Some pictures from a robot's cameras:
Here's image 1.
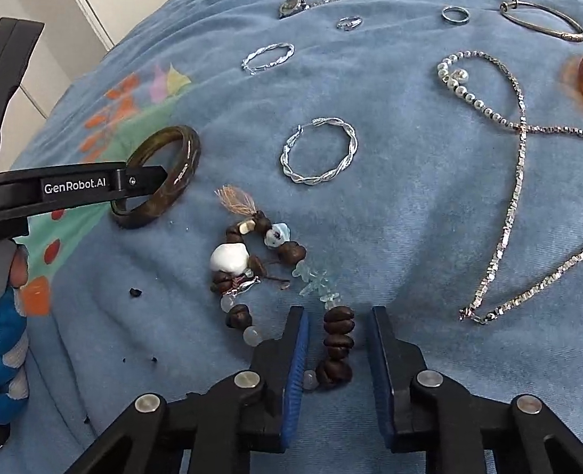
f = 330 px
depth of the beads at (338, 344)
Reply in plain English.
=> Maybe 10.4 centimetres.
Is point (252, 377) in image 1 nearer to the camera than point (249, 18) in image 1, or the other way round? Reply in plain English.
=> It's point (252, 377) in image 1.
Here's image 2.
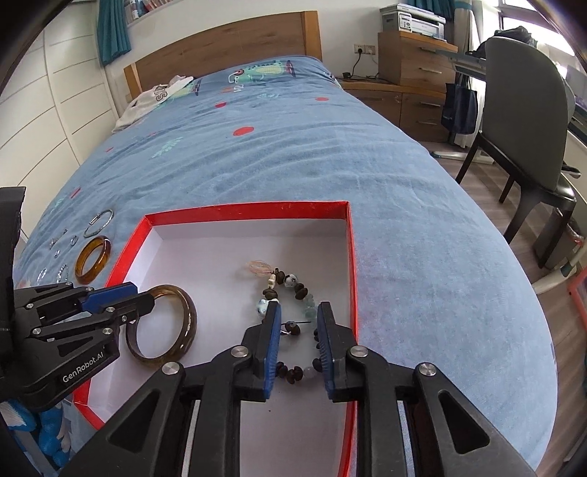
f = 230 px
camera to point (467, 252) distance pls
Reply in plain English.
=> Around 16.6 centimetres.
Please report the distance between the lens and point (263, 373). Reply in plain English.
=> Approximately 7.0 centimetres.
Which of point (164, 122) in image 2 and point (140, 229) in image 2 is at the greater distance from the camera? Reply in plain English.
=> Point (164, 122) in image 2 is further away.
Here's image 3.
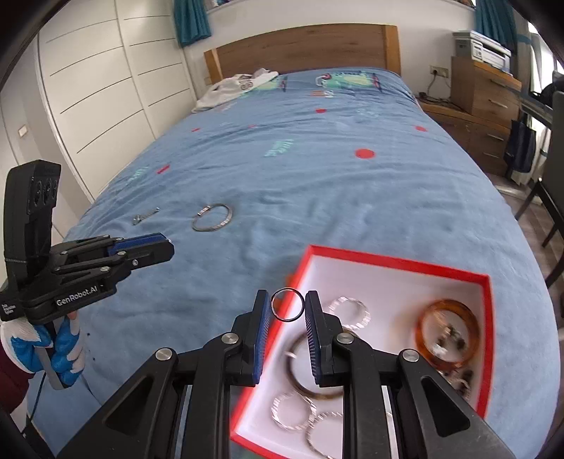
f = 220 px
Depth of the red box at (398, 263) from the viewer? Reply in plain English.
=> The depth is 19.3 centimetres.
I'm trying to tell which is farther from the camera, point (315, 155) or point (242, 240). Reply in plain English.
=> Point (315, 155) is the farther one.
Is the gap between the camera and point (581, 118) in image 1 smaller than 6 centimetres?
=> No.
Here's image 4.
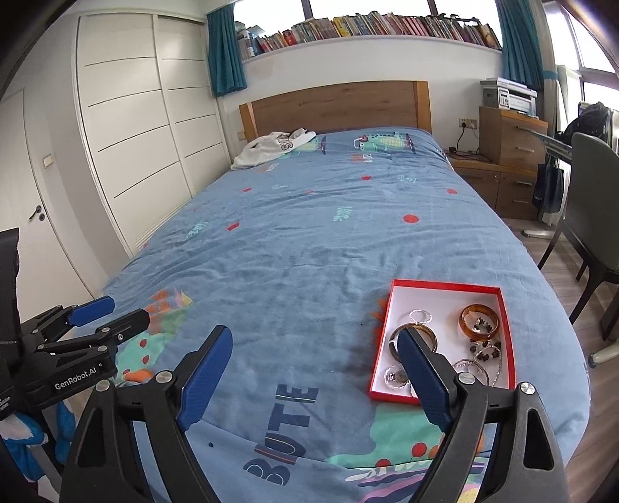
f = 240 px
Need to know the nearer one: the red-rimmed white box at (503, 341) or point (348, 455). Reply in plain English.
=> Point (348, 455) is closer to the camera.
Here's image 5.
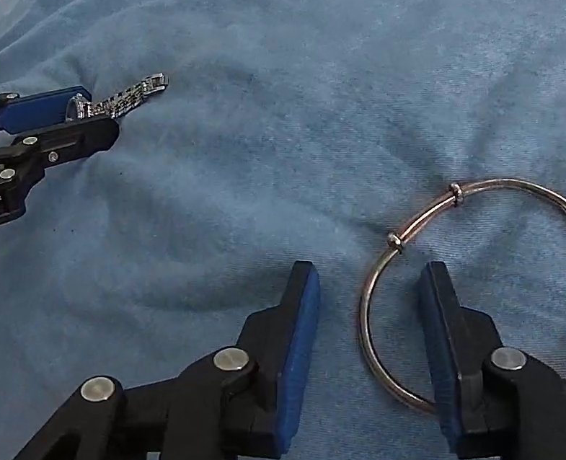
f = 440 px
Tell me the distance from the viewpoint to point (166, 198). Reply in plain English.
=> About 16.1 centimetres from the camera.
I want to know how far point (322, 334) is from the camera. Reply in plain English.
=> 11.8 centimetres from the camera.
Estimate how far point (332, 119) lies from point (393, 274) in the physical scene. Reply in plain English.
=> 5.7 centimetres or so.
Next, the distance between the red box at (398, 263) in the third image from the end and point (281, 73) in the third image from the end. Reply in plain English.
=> Approximately 175.2 centimetres.
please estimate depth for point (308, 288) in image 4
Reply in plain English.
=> Estimated at 46.5 centimetres.
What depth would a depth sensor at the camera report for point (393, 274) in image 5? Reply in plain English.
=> 11.6 centimetres or so.
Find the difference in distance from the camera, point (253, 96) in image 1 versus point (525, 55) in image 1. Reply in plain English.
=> 6.2 centimetres farther.
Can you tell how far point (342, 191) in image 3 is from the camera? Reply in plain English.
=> Estimated at 33.4 centimetres.
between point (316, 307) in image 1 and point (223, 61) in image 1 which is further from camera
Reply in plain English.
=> It would be point (223, 61) in image 1.
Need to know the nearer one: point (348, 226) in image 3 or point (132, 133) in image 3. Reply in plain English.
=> Point (348, 226) in image 3, it seems.
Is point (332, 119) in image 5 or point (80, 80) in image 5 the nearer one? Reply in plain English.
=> It's point (332, 119) in image 5.
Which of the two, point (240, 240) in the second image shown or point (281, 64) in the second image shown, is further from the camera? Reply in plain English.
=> Point (281, 64) in the second image shown is farther.
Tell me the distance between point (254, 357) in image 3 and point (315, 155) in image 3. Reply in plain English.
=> About 43.6 centimetres, straight-line.
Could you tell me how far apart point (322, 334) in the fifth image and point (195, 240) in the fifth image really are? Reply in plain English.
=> 5.6 centimetres
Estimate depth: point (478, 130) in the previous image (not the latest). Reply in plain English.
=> Point (478, 130) in the previous image (not the latest) sits about 140.5 centimetres away.
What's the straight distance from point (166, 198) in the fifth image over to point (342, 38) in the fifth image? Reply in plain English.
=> Straight line: 8.8 centimetres.
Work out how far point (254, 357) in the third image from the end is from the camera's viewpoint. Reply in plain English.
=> About 7.1 centimetres.
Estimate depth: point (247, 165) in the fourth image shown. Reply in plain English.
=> It's about 146.4 centimetres away.
